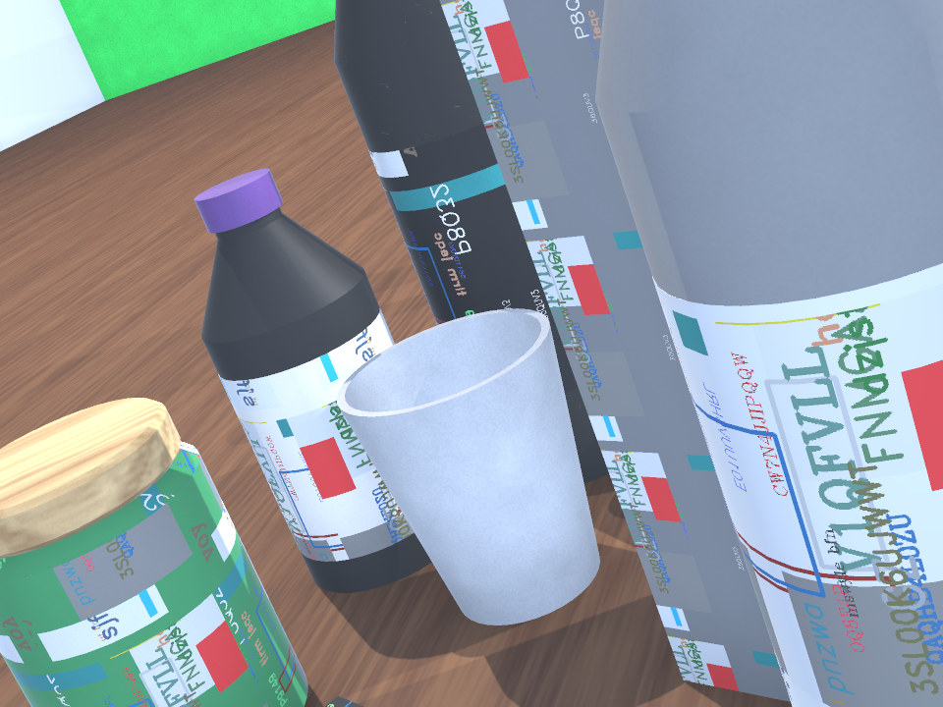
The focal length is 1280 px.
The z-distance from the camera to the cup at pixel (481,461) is 0.405 metres.
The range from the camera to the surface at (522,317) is 0.446 metres.
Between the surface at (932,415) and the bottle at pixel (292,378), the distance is 0.289 metres.
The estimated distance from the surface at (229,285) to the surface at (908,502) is 0.301 metres.
